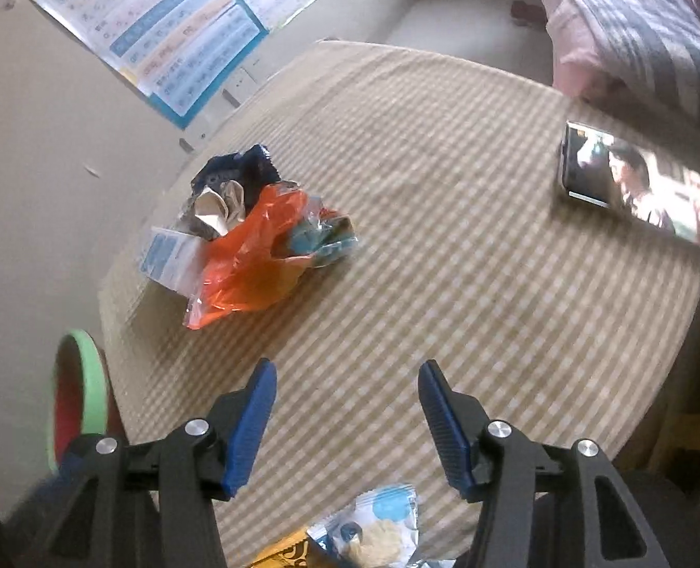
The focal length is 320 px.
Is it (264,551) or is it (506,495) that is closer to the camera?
(506,495)

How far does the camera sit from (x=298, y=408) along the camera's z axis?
0.653 ft

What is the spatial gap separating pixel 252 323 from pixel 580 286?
23.1 cm

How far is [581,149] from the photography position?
0.557 ft

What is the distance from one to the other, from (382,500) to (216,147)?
424mm

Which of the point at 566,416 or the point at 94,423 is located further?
the point at 94,423

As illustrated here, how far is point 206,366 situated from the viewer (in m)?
0.243

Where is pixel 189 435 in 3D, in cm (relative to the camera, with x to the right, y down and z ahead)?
(-4.2, 4.0, 7.0)

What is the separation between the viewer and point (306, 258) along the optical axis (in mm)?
201

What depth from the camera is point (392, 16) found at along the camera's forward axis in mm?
1111

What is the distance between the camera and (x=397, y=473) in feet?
0.522

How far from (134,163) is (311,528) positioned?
2.307 ft

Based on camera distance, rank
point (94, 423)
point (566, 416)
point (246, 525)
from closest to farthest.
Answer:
point (566, 416)
point (246, 525)
point (94, 423)

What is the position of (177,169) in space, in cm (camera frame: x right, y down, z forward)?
(-39.5, -26.6, 62.6)

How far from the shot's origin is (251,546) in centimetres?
16.9

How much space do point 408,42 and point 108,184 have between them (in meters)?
1.263

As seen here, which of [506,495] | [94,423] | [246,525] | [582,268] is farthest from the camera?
[94,423]

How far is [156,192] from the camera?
0.597 metres

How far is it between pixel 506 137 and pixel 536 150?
0.087ft

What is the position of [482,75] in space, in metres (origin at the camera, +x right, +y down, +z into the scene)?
(0.130, -0.204, 0.243)

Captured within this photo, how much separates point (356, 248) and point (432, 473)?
156mm

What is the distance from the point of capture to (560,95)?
201mm

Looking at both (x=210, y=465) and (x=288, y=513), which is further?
(x=288, y=513)
